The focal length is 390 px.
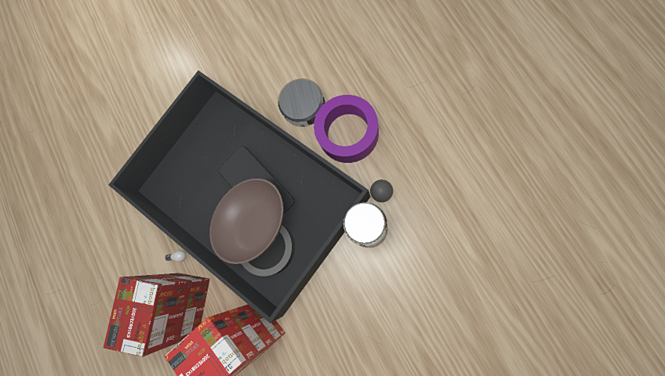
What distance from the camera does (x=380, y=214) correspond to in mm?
555

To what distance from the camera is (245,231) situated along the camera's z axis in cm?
66.6

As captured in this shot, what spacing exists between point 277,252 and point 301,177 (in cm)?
14.3

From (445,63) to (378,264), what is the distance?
38.8cm

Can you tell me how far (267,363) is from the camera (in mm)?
671

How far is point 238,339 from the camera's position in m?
0.513

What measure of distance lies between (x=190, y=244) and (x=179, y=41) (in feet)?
1.420

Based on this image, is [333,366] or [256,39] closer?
[333,366]

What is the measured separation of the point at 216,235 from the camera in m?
0.663

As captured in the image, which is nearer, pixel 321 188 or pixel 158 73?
pixel 321 188

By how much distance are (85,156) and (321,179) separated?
19.48 inches

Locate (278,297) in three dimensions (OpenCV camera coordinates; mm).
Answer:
(-94, 192, 686)

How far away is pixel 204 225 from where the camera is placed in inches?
28.71

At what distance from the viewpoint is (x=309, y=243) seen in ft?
2.280

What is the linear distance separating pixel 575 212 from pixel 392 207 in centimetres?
29.9

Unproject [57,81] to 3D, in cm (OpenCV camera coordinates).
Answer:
(-59.0, -22.8, 83.8)

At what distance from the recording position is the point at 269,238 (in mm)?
636

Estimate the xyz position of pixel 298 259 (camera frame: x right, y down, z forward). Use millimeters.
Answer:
(-61, 127, 692)

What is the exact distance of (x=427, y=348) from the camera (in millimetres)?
639

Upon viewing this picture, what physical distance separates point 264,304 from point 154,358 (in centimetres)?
24.1
